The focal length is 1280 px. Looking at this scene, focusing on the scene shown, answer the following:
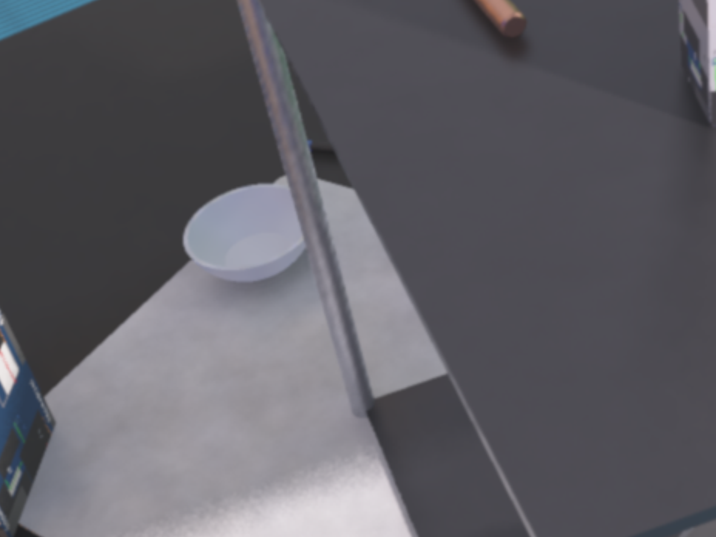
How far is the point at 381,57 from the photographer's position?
1.664 ft

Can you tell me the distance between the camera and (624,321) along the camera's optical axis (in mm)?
370

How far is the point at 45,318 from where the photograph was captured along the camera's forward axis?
2.950 ft

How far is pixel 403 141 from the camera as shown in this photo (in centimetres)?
46.0

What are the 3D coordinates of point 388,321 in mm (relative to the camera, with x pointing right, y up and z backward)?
(19, -34, -827)

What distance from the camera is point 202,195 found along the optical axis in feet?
3.207

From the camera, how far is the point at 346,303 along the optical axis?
0.713m

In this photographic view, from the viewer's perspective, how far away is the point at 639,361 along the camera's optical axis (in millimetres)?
358

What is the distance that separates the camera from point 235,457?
76.2 cm
